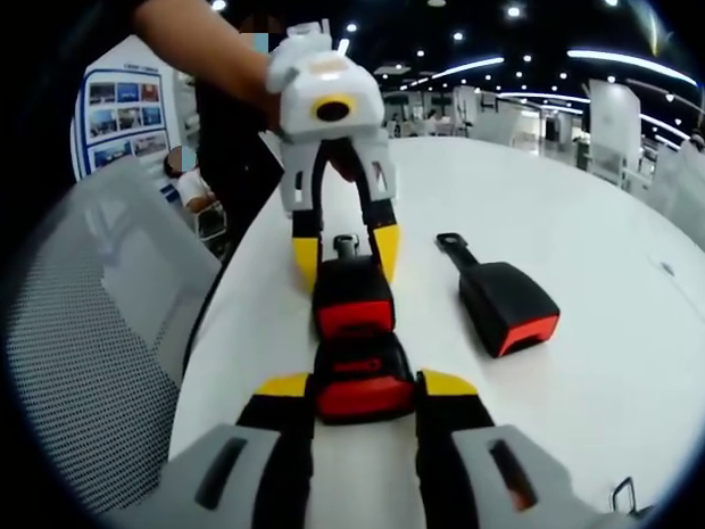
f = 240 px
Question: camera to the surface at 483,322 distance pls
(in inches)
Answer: 5.2

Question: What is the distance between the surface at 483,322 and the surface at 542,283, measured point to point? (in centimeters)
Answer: 9.6

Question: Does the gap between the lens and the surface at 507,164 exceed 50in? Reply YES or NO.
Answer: NO.

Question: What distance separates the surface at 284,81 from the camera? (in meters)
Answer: 0.128

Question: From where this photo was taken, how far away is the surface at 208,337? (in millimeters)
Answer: 170

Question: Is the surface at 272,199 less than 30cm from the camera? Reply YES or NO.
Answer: NO.

